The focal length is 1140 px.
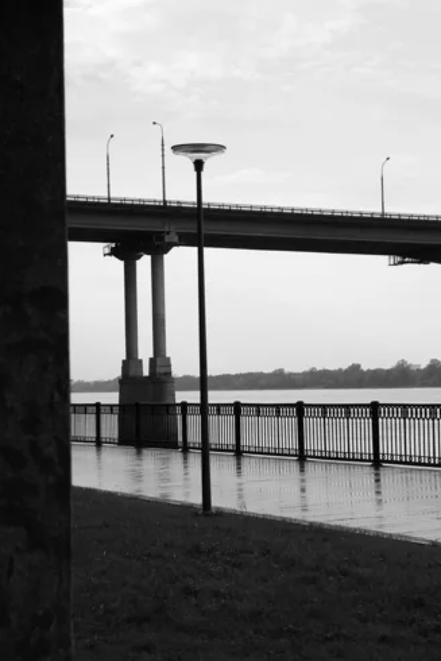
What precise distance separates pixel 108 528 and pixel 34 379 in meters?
7.89

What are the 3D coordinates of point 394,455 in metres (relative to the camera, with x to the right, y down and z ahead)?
(3.38, 2.42, 22.12)

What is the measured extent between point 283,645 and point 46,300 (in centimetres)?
355

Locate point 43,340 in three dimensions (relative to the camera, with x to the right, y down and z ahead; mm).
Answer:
(-697, 40, 4482)

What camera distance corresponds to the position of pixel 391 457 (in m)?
21.8

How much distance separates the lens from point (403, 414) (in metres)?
21.2

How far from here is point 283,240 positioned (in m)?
67.3

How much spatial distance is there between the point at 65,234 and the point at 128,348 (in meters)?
59.1

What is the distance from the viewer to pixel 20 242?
14.6 feet

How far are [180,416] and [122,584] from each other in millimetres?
22167

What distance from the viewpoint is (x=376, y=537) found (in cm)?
1142

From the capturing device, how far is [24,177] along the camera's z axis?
446 cm

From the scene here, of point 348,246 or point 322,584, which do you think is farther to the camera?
point 348,246

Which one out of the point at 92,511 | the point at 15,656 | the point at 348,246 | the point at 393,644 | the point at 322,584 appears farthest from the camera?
the point at 348,246

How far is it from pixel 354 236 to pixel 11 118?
65005 millimetres

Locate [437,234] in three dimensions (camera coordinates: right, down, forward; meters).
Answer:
(13.76, -6.11, 72.06)

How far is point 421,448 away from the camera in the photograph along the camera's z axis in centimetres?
2260

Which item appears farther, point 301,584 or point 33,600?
point 301,584

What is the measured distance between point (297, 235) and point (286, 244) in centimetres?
188

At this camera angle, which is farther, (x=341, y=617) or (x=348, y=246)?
(x=348, y=246)

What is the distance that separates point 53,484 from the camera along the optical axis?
4.48 metres

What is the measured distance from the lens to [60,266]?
4.51m

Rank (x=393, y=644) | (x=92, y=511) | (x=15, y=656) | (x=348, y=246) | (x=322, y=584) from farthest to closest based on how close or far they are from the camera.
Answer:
(x=348, y=246), (x=92, y=511), (x=322, y=584), (x=393, y=644), (x=15, y=656)
